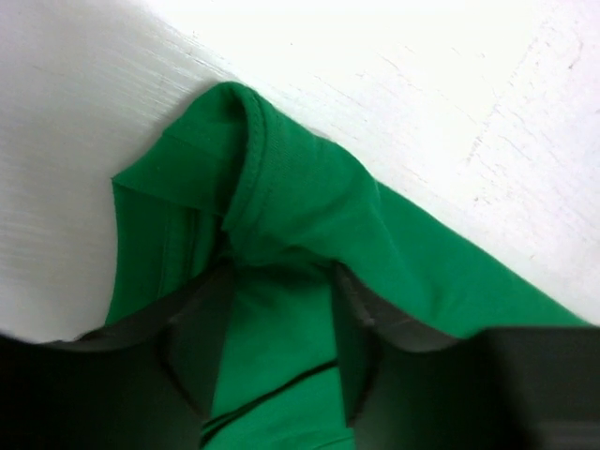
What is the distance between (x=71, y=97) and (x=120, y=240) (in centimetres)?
4.6

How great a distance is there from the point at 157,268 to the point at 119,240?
0.02 metres

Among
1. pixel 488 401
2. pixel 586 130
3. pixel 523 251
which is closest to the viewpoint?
pixel 488 401

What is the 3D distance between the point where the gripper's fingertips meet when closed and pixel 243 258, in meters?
0.02

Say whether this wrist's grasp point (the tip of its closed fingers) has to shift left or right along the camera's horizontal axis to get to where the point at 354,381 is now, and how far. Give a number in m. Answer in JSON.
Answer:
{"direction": "right", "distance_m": 0.021}

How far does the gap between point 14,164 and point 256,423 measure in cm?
15.9

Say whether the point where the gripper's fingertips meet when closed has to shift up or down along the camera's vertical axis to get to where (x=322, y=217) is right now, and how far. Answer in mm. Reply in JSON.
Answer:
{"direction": "up", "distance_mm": 21}

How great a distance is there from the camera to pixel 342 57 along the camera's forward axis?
0.413 feet

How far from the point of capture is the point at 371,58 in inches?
5.12

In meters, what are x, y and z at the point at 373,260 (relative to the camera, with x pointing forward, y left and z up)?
(0.161, -0.035, -0.014)

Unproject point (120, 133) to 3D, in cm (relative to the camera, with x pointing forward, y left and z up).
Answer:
(11.1, 5.3, 2.9)

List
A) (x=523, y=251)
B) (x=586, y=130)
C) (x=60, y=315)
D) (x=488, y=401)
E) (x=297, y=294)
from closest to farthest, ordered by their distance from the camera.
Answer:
1. (x=488, y=401)
2. (x=60, y=315)
3. (x=297, y=294)
4. (x=586, y=130)
5. (x=523, y=251)

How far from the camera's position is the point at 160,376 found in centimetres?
7.4

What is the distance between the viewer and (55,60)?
97 millimetres

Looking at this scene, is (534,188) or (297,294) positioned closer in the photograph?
(297,294)

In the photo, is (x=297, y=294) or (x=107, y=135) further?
(x=297, y=294)

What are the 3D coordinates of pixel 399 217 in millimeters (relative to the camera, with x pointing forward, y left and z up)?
(171, -50, 5)

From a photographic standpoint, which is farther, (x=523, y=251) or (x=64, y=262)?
(x=523, y=251)

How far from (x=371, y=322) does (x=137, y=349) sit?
0.162 ft

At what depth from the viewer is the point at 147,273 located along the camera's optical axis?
0.438 ft

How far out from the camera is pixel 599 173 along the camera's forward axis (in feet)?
0.73

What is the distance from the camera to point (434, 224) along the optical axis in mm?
183

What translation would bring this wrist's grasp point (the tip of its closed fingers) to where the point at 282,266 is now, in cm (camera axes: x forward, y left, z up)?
(0.1, -0.1, 0.1)

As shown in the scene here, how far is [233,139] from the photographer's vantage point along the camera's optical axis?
11.6 cm

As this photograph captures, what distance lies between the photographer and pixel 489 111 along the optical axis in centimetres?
16.4

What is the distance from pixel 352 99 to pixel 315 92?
0.052 ft

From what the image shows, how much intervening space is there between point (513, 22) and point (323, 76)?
0.08 m
